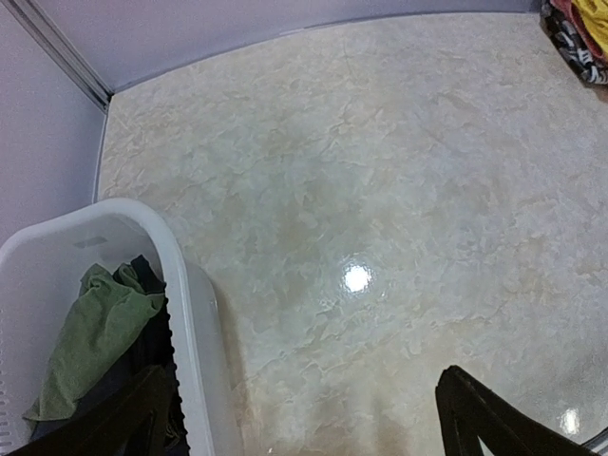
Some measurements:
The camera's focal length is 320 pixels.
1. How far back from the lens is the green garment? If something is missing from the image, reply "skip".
Approx. 225 millimetres
